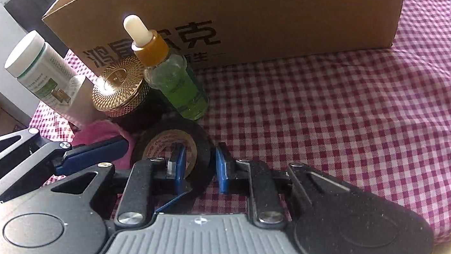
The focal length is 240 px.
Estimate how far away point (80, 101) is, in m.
0.194
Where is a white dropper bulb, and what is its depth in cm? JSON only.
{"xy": [132, 23], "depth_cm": 12.5}
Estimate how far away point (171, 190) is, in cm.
9.1
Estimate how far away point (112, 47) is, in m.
0.200
